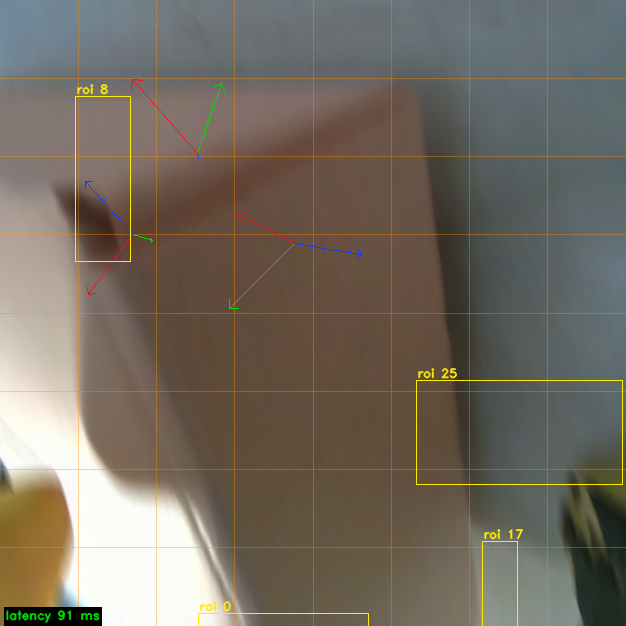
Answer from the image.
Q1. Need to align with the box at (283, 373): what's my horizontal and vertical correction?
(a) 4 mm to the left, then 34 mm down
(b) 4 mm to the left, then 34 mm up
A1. (b)

